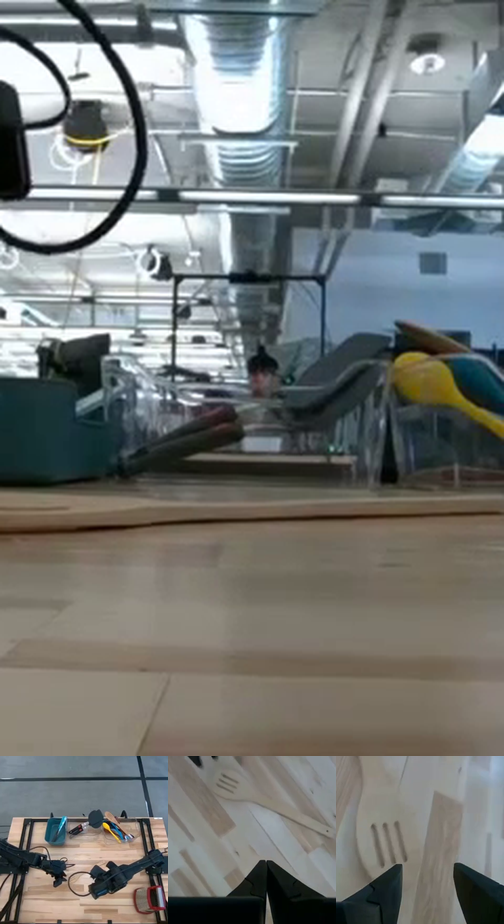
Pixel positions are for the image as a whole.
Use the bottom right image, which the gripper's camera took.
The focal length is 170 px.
Q: Could you work out the full three-part move from my fingertips to the slotted wooden spatula @ 383,835 (centimeters)?
A: 4.1 to the left; 0.4 up; 6.4 forward
